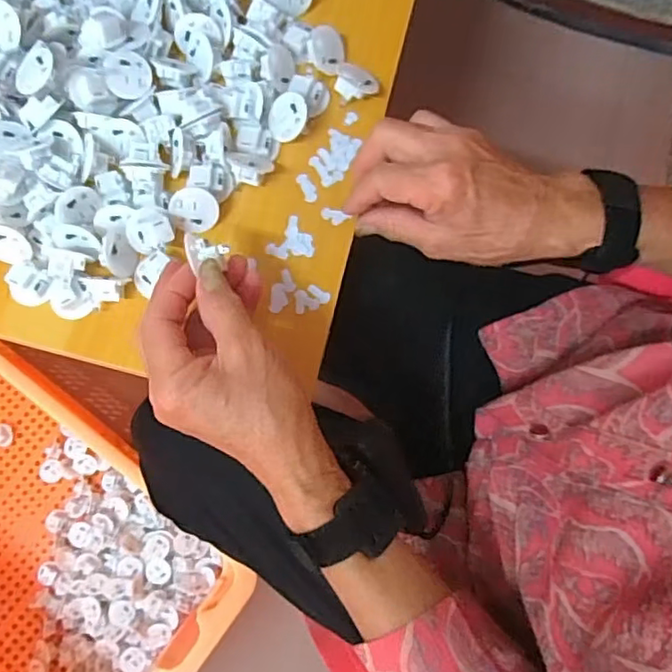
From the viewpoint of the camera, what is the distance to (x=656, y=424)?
32.0 centimetres

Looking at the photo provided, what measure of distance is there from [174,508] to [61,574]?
1.378 ft

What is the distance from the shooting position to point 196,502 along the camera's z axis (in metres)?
0.48

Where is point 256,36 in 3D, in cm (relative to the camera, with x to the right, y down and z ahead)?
(-5.7, -20.8, 42.8)

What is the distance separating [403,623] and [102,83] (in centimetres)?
38.4

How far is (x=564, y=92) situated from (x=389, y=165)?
91.2cm

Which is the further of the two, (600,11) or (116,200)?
(600,11)

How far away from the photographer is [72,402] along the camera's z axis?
1.845 feet

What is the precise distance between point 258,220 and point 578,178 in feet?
0.68

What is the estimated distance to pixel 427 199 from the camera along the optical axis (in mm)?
363

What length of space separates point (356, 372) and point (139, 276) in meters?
0.36

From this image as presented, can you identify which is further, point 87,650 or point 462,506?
point 87,650

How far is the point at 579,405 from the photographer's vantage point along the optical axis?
1.258ft

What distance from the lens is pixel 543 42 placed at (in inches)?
43.83

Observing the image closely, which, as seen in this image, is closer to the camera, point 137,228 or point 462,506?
point 137,228

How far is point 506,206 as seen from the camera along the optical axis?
365 millimetres

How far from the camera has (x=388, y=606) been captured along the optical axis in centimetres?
30.1

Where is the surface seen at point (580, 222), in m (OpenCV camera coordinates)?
(0.144, -0.067, 0.376)

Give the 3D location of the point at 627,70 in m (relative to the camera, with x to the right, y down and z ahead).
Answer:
(0.497, -0.455, 1.111)

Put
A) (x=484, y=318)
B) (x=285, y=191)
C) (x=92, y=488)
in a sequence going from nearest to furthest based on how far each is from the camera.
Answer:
1. (x=285, y=191)
2. (x=484, y=318)
3. (x=92, y=488)

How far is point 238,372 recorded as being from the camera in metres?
0.30

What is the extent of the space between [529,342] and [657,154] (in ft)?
2.88

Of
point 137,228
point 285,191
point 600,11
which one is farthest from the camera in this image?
point 600,11
